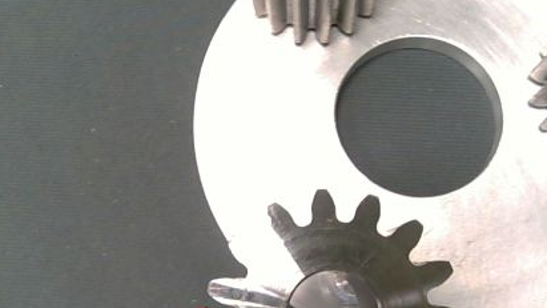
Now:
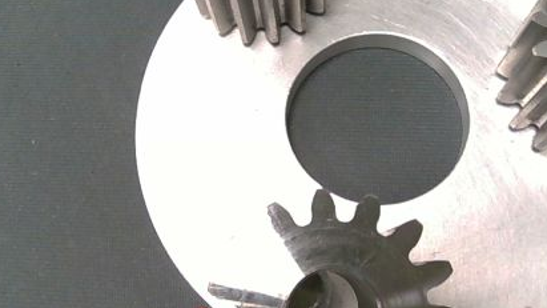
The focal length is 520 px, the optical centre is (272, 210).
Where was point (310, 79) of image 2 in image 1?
[355, 77]
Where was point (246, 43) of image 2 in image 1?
[298, 42]
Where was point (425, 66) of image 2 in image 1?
[461, 67]
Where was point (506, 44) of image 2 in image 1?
[539, 51]
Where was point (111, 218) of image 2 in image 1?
[169, 203]
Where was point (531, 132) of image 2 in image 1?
out of view
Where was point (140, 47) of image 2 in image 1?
[194, 41]
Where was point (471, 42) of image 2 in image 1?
[506, 47]
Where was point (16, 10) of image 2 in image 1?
[73, 1]
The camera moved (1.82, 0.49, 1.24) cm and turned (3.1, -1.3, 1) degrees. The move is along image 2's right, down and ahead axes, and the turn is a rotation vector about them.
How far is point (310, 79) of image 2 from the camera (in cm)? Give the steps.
Match in image 1: (355, 77)
Lens distortion: small
With the camera's turn undone = (355, 77) rotated by (-3.1, 1.3, -1) degrees = (364, 105)
Disparity in x = 364 − 310 = 54 px
Pixels from centre = 364 − 272 = 92 px
Depth = (focal length × move right − pixels from centre × move ahead) / disparity = (520 × 1.82 − 92 × 1.24) / 54 = (946.4 − 114.08) / 54 = 832.32 / 54 = 15.4 cm
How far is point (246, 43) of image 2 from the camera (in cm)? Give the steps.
Match in image 1: (298, 42)
Lens distortion: small
With the camera's turn undone = (298, 42) rotated by (-3.1, 1.3, -1) degrees = (307, 72)
Disparity in x = 307 − 246 = 61 px
Pixels from centre = 307 − 272 = 35 px
Depth = (focal length × move right − pixels from centre × move ahead) / disparity = (520 × 1.82 − 35 × 1.24) / 61 = (946.4 − 43.4) / 61 = 903 / 61 = 14.8 cm
